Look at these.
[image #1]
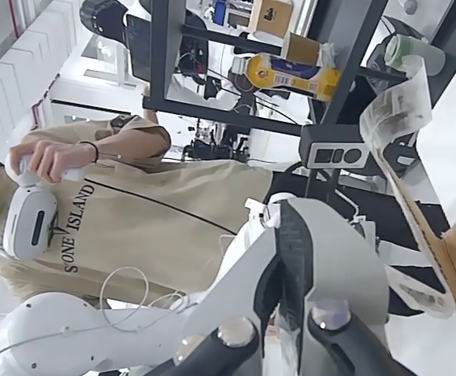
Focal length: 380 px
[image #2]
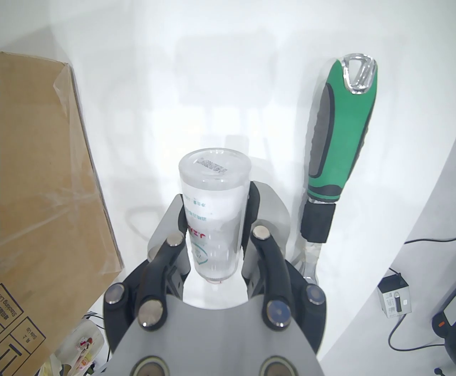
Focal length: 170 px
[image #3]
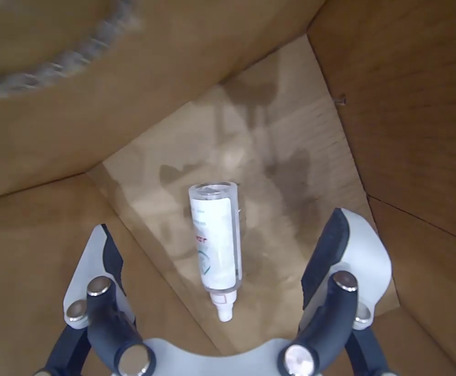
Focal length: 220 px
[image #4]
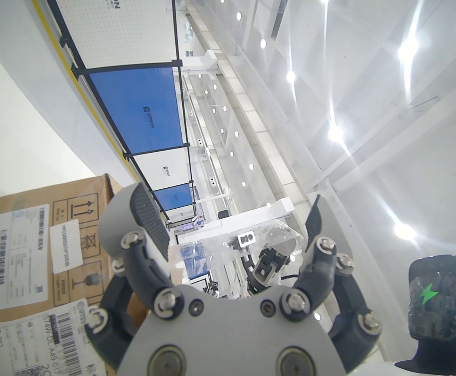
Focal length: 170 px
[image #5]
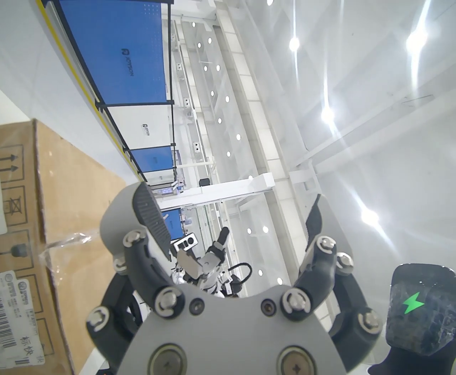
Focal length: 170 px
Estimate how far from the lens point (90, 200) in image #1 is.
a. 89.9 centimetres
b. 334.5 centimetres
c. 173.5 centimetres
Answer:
a.
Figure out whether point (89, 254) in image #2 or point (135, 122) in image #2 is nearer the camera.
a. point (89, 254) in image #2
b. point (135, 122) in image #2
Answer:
b.
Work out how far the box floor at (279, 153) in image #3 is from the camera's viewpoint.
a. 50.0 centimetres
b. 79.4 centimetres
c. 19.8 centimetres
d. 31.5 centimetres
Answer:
c.
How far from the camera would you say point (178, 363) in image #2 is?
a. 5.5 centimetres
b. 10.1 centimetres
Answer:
a.
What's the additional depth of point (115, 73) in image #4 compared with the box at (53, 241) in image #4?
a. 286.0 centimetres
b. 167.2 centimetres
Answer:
b.
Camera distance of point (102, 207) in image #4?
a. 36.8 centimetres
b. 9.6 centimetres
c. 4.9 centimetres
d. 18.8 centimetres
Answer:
d.
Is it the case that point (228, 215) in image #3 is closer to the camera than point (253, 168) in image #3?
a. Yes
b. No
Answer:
a.
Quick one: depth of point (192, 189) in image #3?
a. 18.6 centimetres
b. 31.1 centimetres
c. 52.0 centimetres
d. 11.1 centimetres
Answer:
a.
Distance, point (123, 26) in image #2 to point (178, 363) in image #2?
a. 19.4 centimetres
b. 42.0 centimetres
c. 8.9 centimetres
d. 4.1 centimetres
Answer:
a.
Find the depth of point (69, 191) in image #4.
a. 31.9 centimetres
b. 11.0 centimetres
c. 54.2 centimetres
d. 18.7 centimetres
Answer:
d.
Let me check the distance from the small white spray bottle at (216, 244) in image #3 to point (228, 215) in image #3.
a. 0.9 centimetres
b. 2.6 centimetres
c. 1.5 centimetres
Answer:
b.
